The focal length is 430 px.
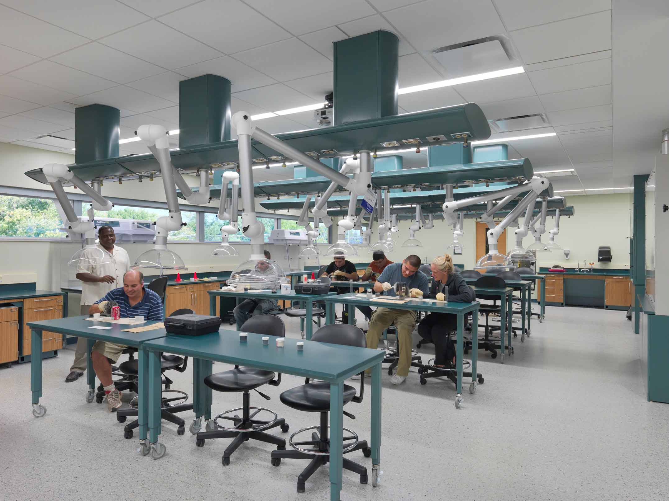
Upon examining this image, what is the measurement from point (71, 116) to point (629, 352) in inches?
298

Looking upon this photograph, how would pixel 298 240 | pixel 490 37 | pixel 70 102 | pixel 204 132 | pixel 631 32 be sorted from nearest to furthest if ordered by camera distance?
pixel 631 32, pixel 490 37, pixel 204 132, pixel 70 102, pixel 298 240

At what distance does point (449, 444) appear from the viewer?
122 inches

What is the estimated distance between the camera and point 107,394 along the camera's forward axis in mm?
3840

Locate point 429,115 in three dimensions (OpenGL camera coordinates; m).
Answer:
(0.48, 0.68, -2.18)

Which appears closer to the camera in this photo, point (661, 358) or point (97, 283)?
point (661, 358)

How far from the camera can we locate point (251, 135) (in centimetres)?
205

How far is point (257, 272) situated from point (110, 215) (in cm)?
614

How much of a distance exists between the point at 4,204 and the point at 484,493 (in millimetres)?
6802

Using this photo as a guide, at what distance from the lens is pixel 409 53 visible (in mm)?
3177

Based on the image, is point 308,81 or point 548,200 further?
point 548,200

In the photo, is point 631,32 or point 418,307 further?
point 418,307

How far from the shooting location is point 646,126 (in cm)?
413

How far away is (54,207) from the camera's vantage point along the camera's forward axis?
263 inches

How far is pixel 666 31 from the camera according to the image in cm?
238

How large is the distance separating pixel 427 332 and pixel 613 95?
112 inches

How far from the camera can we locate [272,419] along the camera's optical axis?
3.52 meters

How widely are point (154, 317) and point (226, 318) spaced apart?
4.32m

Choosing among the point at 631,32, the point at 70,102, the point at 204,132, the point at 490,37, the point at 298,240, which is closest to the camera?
the point at 631,32

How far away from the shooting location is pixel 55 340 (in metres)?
5.64

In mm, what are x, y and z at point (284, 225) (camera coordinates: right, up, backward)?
(-1295, 646, -11345)

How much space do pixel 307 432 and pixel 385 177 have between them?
2.45 metres

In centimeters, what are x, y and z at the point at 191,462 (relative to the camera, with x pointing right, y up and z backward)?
(-93, -139, -287)
